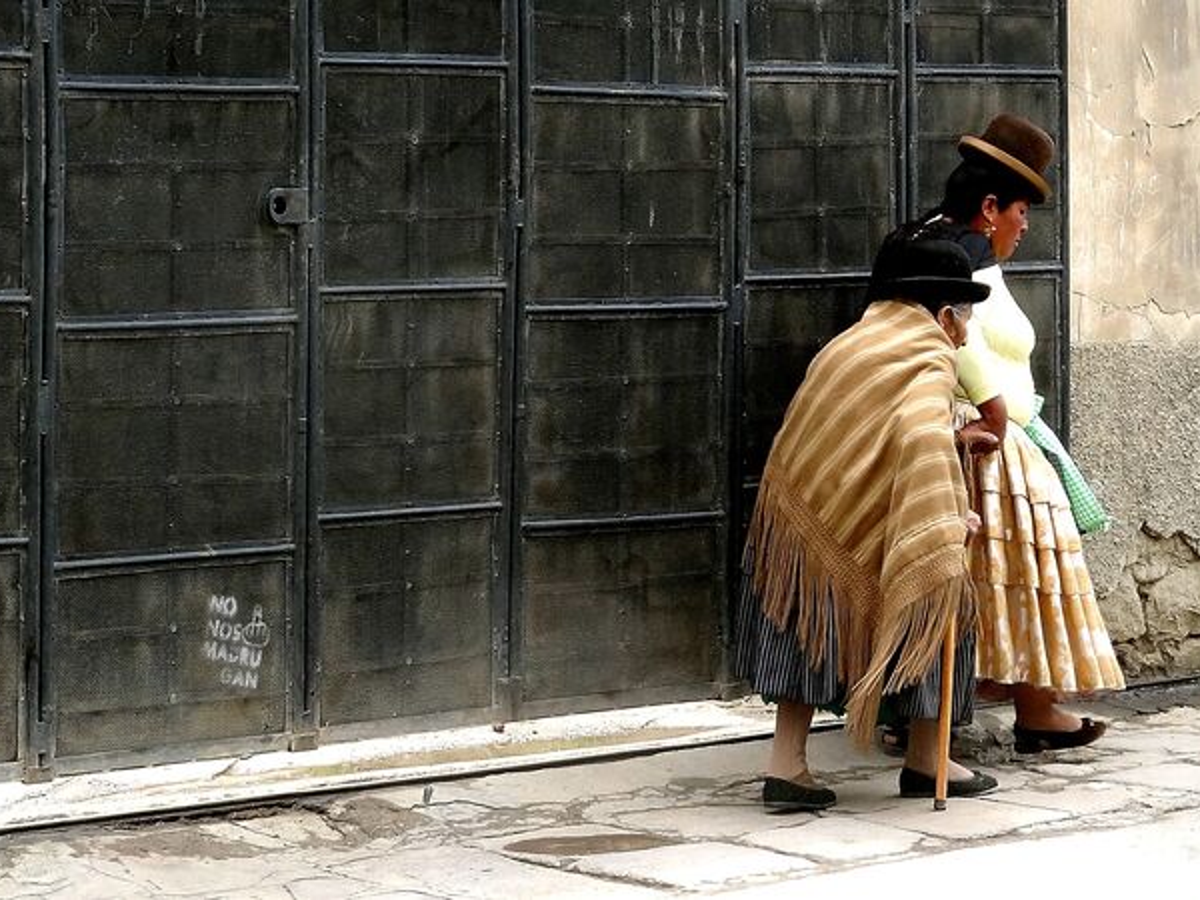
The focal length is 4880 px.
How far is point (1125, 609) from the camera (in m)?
15.906
